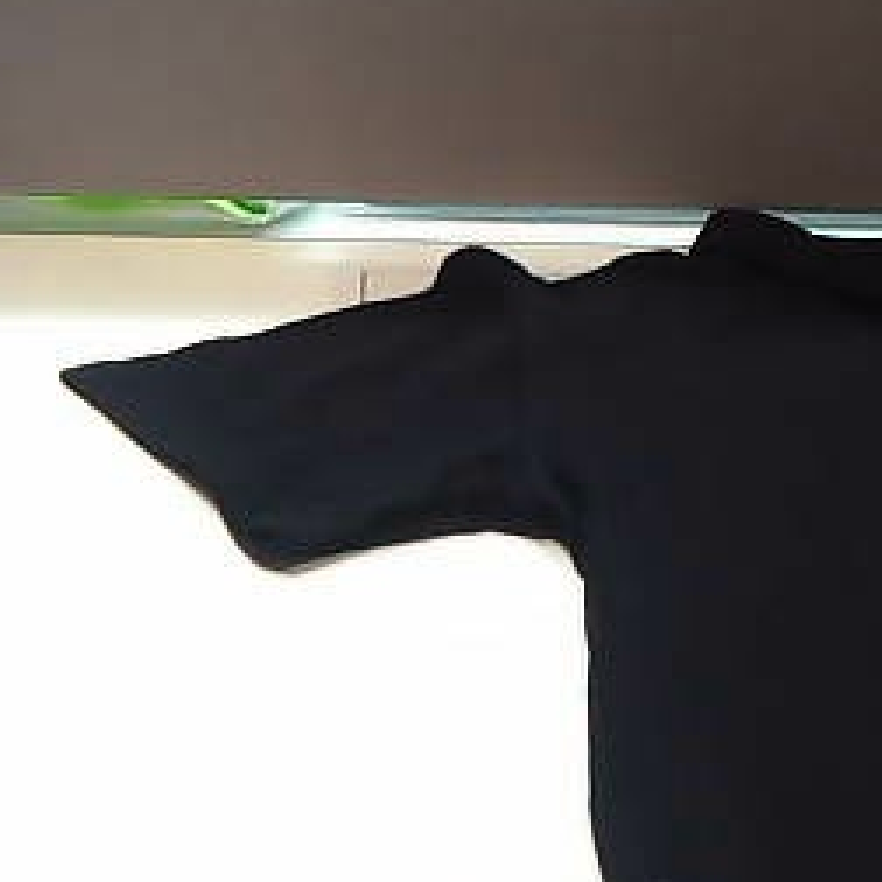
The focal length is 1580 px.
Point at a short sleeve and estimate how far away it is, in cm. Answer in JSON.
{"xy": [351, 428], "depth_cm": 56.4}
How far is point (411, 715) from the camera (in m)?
0.414
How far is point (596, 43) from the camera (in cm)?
70.9
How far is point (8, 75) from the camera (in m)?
0.695
